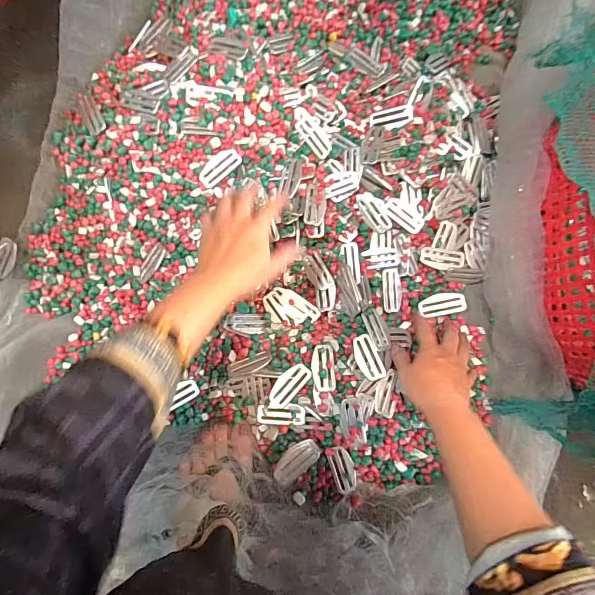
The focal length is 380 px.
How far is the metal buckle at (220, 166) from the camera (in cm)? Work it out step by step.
Edge pixels: (200, 182), (237, 152)
Physical size: about 6.3 cm
Apparent size = sqrt((237 - 200)^2 + (182 - 152)^2) = 48 px
Distance = focal length * physical size / apparent size = 380 * 6.3 / 48 = 49.9 cm
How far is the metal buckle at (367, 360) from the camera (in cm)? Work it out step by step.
Edge pixels: (357, 336), (377, 380)
Physical size: about 6.2 cm
Apparent size = sqrt((377 - 357)^2 + (380 - 336)^2) = 48 px
Distance = focal length * physical size / apparent size = 380 * 6.2 / 48 = 49.1 cm
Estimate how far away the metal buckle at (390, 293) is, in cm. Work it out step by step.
Edge pixels: (391, 268), (392, 313)
Physical size: about 6.1 cm
Apparent size = sqrt((392 - 391)^2 + (313 - 268)^2) = 45 px
Distance = focal length * physical size / apparent size = 380 * 6.1 / 45 = 51.5 cm
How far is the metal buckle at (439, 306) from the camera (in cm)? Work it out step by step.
Edge pixels: (418, 309), (465, 300)
Physical size: about 6.6 cm
Apparent size = sqrt((465 - 418)^2 + (309 - 300)^2) = 48 px
Distance = focal length * physical size / apparent size = 380 * 6.6 / 48 = 52.2 cm
